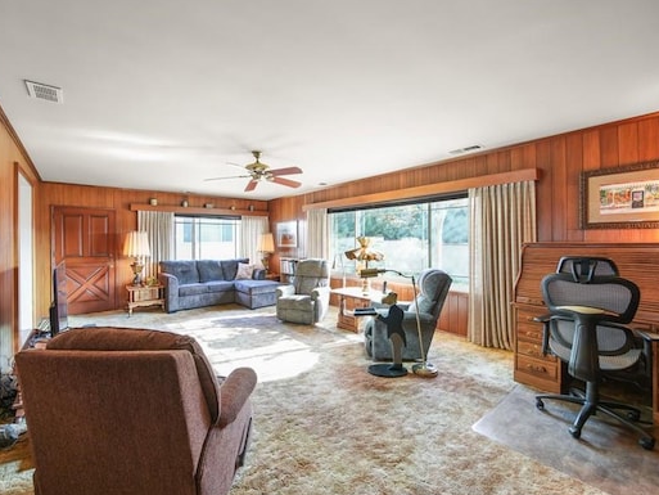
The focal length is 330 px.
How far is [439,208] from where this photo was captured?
4963 mm

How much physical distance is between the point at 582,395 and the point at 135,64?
4.10 meters

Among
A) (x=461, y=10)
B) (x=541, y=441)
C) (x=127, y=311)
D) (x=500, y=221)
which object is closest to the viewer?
(x=461, y=10)

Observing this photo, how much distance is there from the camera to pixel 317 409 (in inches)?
101

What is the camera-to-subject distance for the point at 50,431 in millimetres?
1201

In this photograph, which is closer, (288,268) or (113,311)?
(113,311)

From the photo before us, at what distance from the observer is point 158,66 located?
2084mm

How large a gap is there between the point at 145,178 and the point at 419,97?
4777 millimetres

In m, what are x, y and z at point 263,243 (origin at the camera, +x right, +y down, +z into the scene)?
(-1.55, -0.09, 7.64)

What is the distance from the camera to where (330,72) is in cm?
223

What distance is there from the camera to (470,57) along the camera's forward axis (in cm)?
210

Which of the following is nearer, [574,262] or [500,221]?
[574,262]

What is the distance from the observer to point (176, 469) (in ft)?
3.99

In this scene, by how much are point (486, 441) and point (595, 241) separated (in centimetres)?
245

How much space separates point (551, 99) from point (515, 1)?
56.6 inches

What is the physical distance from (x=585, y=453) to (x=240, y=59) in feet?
10.6

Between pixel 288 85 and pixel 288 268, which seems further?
pixel 288 268

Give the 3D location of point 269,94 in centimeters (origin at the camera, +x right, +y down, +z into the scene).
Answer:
(-47, -118, 252)

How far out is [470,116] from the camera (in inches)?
121

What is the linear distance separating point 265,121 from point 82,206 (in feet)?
16.5

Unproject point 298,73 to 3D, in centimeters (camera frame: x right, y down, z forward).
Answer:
(-22, -118, 223)

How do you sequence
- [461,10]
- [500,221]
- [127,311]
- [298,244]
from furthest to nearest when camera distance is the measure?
[298,244] > [127,311] > [500,221] > [461,10]

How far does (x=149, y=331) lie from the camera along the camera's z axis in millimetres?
1286
